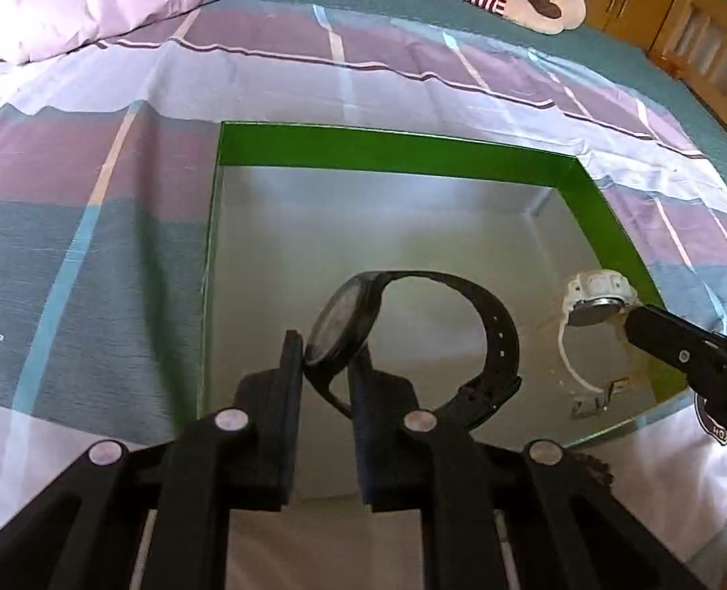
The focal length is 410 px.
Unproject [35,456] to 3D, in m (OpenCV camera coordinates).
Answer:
(-0.167, 0.094, 0.154)

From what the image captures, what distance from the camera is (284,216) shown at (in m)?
0.277

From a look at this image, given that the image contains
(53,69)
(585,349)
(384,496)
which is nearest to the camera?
(384,496)

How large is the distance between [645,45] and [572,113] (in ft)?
3.957

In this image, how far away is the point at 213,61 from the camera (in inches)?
14.86

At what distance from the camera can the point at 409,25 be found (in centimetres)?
54.6

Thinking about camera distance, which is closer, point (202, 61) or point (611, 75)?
point (202, 61)

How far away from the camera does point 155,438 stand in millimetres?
183

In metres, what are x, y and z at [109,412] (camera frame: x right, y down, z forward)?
(-0.131, 0.067, 0.182)

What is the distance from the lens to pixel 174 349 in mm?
211

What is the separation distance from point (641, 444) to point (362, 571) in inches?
8.69

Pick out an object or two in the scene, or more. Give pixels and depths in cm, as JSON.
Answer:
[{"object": "black watch", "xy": [457, 335], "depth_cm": 26.1}, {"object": "bed", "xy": [55, 242], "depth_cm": 22.1}, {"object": "green box", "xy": [390, 148], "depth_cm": 25.6}]

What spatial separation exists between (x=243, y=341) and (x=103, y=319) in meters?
0.086

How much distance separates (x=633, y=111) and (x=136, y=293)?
0.830 m

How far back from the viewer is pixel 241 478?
0.231 feet

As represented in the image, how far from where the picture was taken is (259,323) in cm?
23.3

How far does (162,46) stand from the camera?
1.221 ft

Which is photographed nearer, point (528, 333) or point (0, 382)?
point (0, 382)
